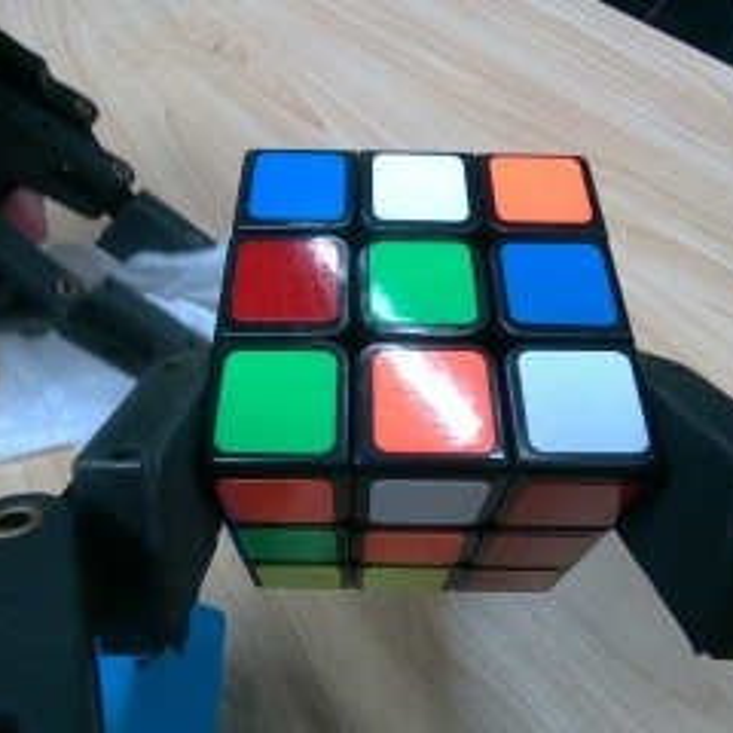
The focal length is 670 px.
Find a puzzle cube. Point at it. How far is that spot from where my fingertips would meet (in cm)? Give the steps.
Where the fingertips would meet: pixel (399, 404), depth ≈ 11.2 cm
Puzzle cube: pixel (429, 358), depth ≈ 7.7 cm
Ahead = object depth - fingertip depth = 7.7 - 11.2 = -3.5 cm
Right of the fingertips ≈ 0.1 cm
Down from the fingertips ≈ -0.7 cm
Total distance = √(ahead² + right² + down²) = √((-3.5)² + 0.1² + (-0.7)²) = 3.6 cm
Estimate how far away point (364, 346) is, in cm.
7.9
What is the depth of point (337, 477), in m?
0.072
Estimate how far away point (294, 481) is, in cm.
7.2
